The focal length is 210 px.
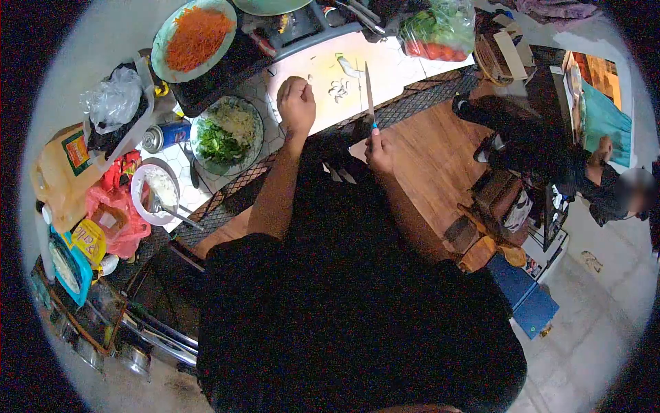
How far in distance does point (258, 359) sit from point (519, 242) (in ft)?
8.502

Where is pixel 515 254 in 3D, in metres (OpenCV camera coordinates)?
(1.963, 0.536, 1.783)

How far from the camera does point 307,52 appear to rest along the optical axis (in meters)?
0.431

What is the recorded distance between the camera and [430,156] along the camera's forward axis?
5.457 feet

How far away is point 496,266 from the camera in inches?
70.81

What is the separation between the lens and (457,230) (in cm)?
199.9

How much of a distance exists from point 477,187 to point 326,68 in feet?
6.394

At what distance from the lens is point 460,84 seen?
1321mm

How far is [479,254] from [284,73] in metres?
2.093

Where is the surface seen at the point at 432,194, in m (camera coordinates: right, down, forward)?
(0.802, -0.119, 1.812)

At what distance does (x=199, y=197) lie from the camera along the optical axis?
1.752ft

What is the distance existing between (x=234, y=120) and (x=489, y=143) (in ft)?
6.694

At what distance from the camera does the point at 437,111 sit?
4.820ft

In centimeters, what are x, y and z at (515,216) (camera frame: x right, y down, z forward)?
(163.8, 8.0, 153.4)

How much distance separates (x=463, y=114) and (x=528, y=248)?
1.798 m

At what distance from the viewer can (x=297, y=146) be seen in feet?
1.443

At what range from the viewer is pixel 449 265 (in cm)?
168.8
